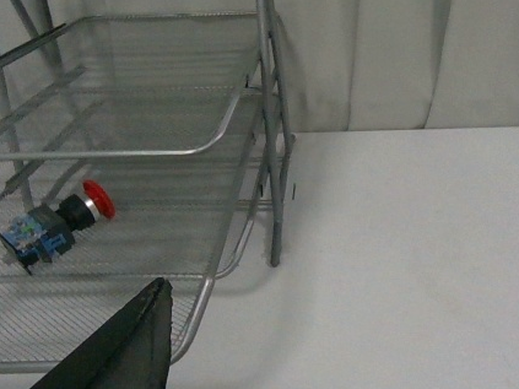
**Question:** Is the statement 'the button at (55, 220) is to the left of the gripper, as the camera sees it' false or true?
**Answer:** true

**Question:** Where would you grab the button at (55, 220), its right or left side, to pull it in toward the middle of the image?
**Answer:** right

